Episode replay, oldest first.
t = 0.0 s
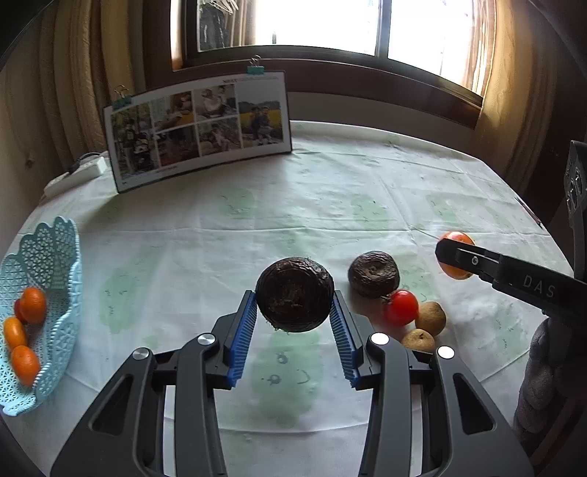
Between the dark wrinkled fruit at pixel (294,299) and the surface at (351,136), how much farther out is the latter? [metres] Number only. 0.308
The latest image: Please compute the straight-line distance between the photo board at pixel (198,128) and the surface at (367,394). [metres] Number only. 0.364
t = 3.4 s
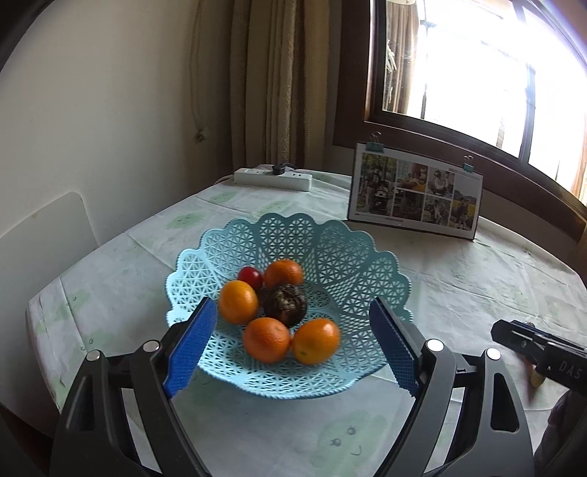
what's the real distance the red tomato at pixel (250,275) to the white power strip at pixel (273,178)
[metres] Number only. 0.332
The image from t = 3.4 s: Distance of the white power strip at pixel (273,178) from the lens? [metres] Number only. 0.507
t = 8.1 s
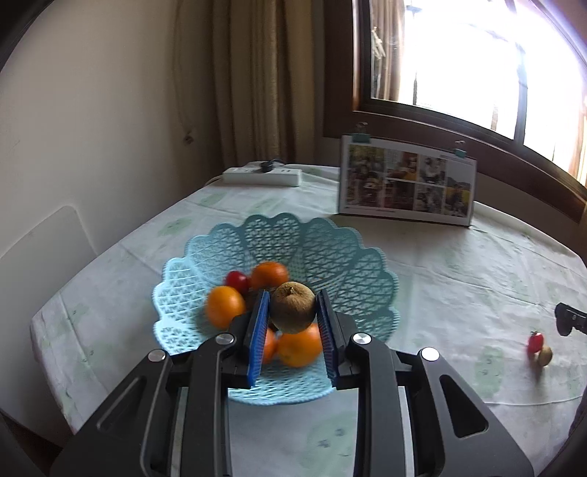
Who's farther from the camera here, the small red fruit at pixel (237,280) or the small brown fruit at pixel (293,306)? small red fruit
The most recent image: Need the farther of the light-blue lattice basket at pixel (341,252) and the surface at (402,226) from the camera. surface at (402,226)
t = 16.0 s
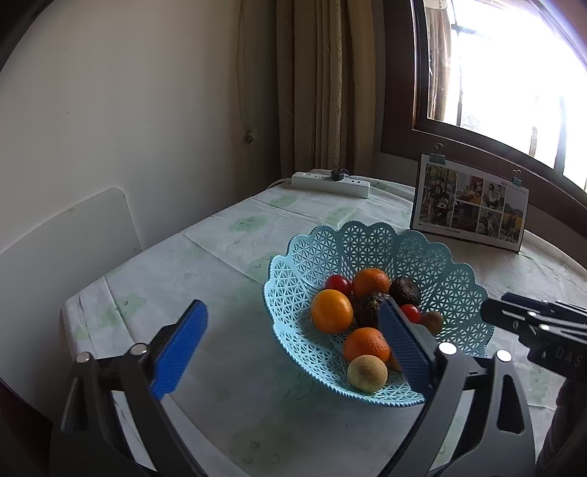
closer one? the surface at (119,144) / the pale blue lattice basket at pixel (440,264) pale blue lattice basket at pixel (440,264)
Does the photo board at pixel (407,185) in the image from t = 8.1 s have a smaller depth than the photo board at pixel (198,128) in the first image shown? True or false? false
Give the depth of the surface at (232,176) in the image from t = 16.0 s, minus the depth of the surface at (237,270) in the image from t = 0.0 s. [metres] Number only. 0.572
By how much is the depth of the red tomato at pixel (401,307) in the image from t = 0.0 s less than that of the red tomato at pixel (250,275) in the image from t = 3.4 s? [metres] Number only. 0.089
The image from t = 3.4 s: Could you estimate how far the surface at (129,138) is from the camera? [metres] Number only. 0.484
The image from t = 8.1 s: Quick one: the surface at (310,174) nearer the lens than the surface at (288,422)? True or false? false
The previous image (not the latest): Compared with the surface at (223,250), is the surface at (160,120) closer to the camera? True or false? false
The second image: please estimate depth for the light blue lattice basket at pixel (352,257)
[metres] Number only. 0.252
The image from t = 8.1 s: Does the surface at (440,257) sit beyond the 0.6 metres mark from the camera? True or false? false
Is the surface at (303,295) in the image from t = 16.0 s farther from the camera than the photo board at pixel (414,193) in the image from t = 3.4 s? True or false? false
